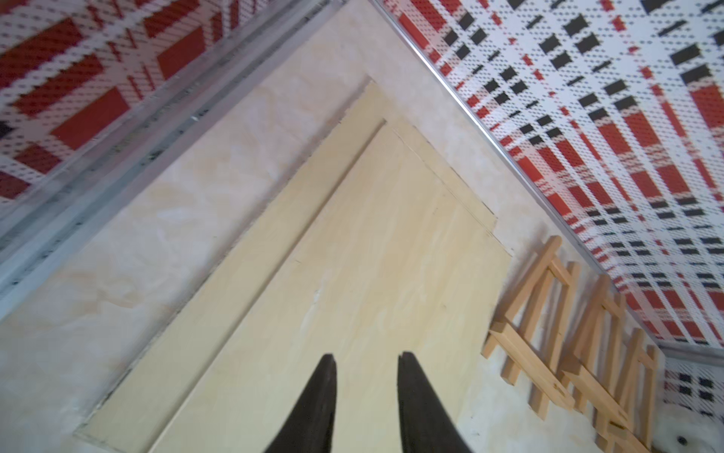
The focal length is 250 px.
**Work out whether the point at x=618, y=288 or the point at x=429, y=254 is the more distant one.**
point at x=618, y=288

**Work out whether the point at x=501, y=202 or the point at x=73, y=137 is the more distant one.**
point at x=501, y=202

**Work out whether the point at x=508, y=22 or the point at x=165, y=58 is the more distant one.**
point at x=508, y=22

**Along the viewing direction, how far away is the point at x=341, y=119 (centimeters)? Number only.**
34.3

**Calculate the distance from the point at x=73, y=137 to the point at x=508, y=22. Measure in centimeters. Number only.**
55.3

